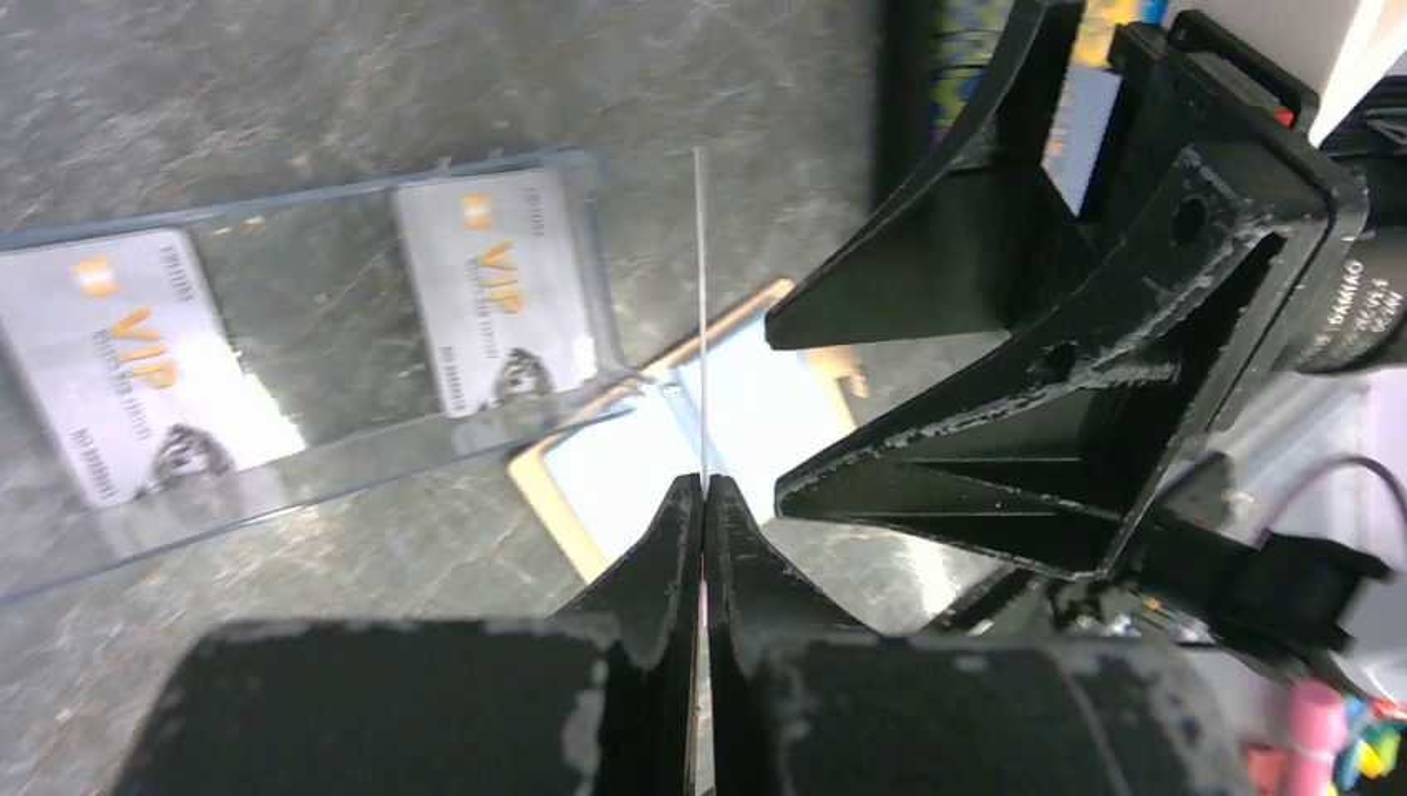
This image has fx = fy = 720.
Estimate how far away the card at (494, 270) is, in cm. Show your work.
Real span ~ 9.2 cm
Edges: (474, 177), (522, 400)
Apparent span = sqrt((522 - 474)**2 + (400 - 177)**2) = 228 px
Depth = focal length * real span / apparent span = 720 * 9.2 / 228 = 29.1 cm
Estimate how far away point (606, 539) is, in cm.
34.0
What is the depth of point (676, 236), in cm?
32.1
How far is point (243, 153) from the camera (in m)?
0.24
